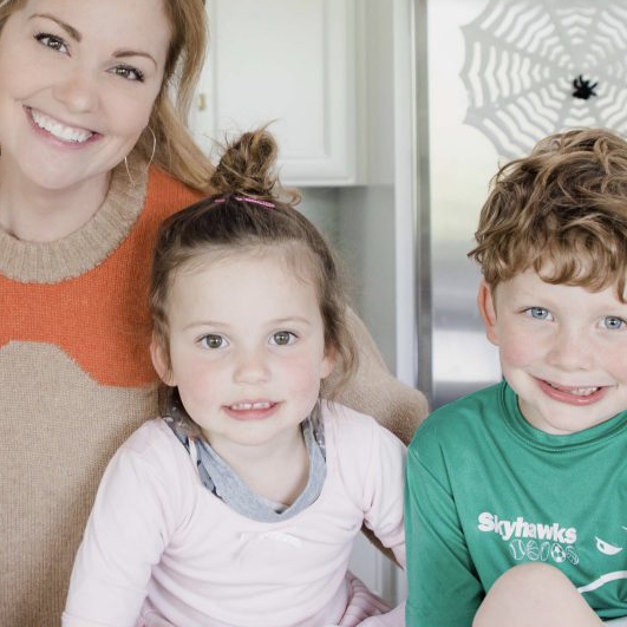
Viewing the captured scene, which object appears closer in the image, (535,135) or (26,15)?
(26,15)

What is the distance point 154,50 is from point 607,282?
55cm

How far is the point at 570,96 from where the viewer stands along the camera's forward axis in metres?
2.52

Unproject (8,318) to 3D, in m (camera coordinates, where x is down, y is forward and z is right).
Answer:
(0.01, 1.40, -0.34)

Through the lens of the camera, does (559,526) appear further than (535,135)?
No

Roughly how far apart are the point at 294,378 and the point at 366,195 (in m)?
1.68

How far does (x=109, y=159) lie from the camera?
137 centimetres

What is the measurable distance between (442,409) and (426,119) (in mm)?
1368

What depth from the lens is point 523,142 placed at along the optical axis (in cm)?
253

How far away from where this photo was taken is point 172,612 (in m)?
1.26

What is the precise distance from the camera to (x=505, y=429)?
3.99 ft

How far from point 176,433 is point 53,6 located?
46cm

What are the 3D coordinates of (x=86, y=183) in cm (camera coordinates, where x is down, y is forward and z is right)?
(-15, 144, -26)

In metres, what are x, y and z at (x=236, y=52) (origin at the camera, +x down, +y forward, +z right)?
(-0.56, 2.73, -0.17)

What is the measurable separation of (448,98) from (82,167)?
1.32 metres

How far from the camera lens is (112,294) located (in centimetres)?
141

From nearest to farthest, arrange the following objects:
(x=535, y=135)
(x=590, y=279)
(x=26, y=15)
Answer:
(x=590, y=279), (x=26, y=15), (x=535, y=135)

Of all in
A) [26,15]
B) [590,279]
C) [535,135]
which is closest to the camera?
[590,279]

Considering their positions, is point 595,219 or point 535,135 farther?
point 535,135

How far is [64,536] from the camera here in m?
1.40

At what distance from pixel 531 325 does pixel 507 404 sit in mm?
114

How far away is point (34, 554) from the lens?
1.40 meters

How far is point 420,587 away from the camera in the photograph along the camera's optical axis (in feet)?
3.93
